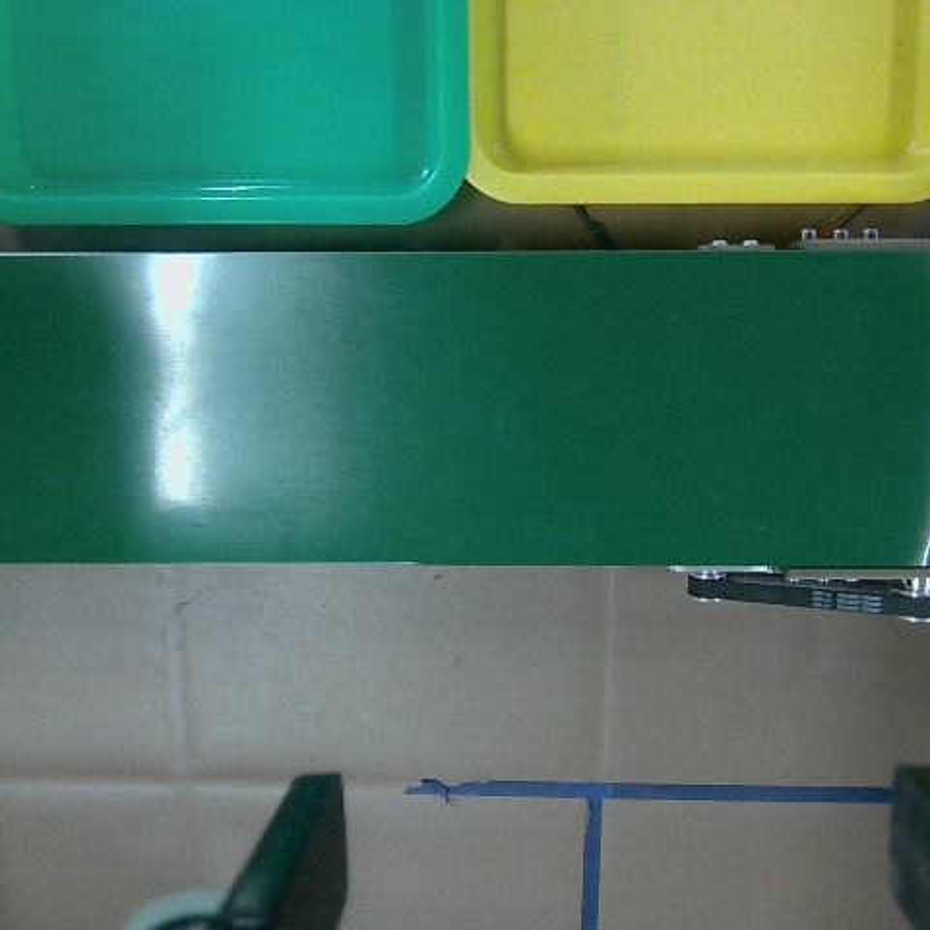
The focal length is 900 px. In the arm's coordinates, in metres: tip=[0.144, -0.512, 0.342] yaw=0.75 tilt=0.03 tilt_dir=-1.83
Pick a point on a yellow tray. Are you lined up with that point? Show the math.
Yellow tray: pixel (609, 101)
Spot straight below the gripper: (585, 526)
Gap right in the image ≈ 0.015 m
Gap up in the image ≈ 0.213 m
Image right, in the arm's axes = (cos(yaw), sin(yaw)) = (cos(0.75), sin(0.75)) = (0.732, 0.682)
Image up, in the arm's axes = (-sin(yaw), cos(yaw)) = (-0.682, 0.732)
Move = gap right * image right + gap up * image up = 0.015 * (0.732, 0.682) + 0.213 * (-0.682, 0.732) = (-0.134, 0.166) m
Target = tip + move = (0.144, -0.512) + (-0.134, 0.166) = (0.010, -0.346) m
Length of the move = sqrt((-0.134)^2 + 0.166^2) = 0.213 m
Lined up (within 0.02 m)? 0.213 >= 0.02, so no
